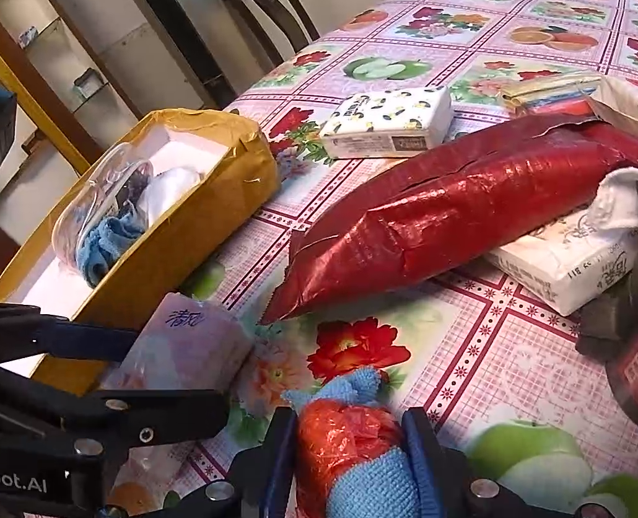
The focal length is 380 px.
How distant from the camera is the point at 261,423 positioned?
14.3cm

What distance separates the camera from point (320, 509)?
0.284ft

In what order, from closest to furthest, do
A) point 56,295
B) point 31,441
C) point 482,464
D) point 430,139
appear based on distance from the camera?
point 31,441
point 482,464
point 430,139
point 56,295

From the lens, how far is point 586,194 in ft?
0.35

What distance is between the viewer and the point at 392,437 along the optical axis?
0.312 ft

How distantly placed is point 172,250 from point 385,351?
0.440 feet

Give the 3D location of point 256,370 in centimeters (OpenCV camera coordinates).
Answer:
(-2.8, 4.9, 16.3)

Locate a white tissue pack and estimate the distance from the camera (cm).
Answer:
(570, 265), 9.6 cm

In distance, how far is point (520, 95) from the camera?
0.19m

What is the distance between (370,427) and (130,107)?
206.5 cm

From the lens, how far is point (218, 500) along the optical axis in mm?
68

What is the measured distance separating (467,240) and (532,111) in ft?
0.37

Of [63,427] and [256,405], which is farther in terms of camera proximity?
[256,405]

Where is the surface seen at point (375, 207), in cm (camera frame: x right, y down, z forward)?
(2.0, -1.9, 13.5)

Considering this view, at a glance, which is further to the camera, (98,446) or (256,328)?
(256,328)

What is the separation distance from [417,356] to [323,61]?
341 millimetres

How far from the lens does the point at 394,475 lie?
8.2 centimetres

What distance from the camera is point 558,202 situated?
11.1cm
